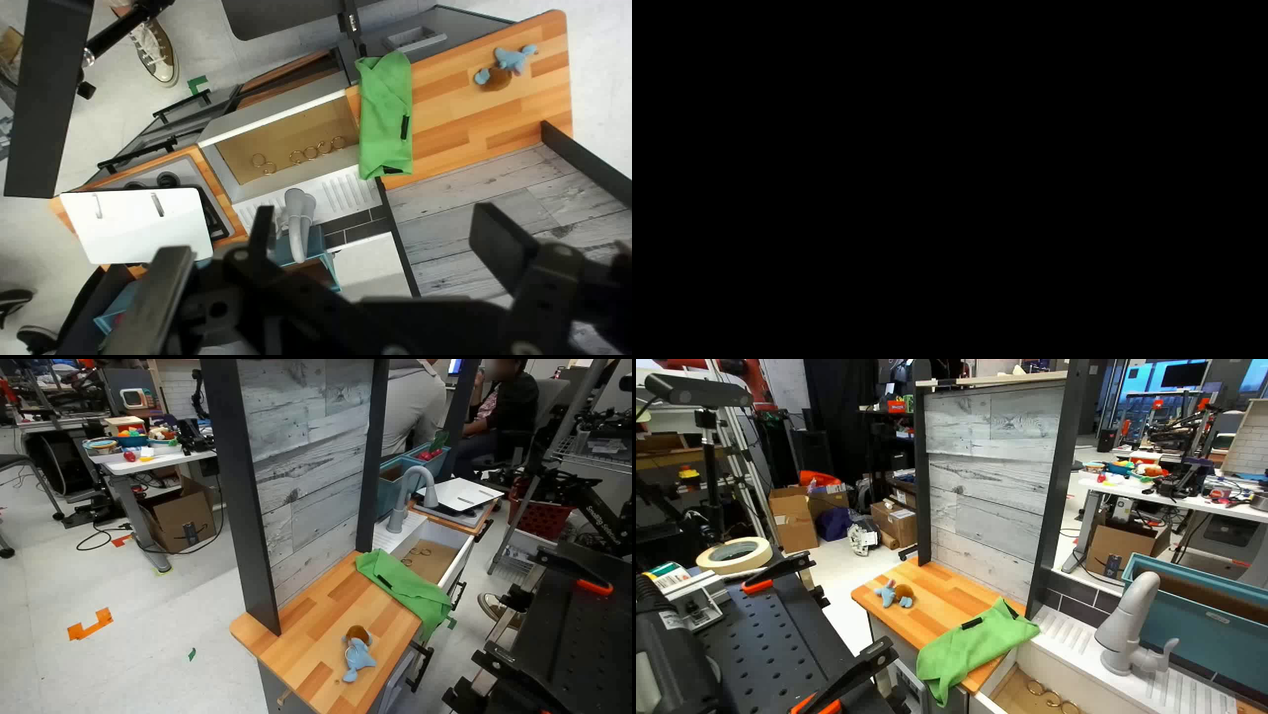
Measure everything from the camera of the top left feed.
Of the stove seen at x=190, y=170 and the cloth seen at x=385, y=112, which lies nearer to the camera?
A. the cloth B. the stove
A
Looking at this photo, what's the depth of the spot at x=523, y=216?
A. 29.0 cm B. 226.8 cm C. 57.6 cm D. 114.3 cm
C
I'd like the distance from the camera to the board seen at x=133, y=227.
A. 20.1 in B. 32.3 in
B
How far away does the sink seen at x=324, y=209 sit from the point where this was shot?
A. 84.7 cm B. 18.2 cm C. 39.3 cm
A
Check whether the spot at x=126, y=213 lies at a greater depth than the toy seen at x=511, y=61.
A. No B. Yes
B
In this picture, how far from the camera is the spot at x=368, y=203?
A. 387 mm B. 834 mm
B
